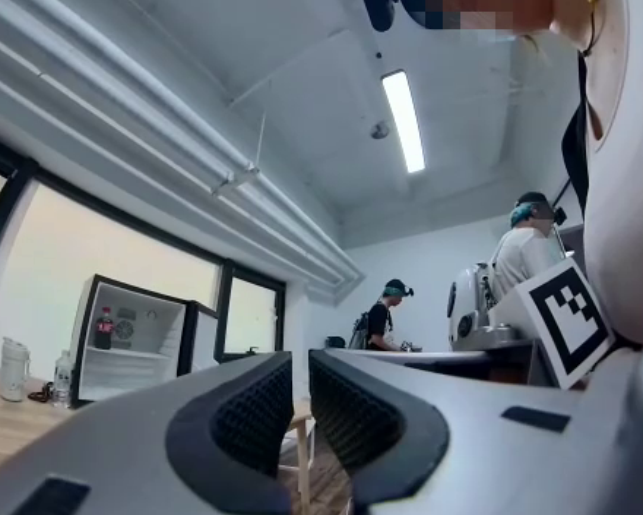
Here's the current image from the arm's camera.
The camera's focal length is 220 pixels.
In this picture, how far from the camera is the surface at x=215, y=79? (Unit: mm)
Roughly 1515 mm.
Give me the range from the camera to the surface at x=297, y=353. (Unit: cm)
The surface at x=297, y=353 sits about 238.6 cm away.
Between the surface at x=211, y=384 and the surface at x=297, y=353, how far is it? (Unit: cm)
approx 254.3 cm
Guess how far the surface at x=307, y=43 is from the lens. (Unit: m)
It's roughly 1.385 m from the lens.
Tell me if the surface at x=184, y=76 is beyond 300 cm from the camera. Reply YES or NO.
NO.
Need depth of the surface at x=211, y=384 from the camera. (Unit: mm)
Its depth is about 71 mm.
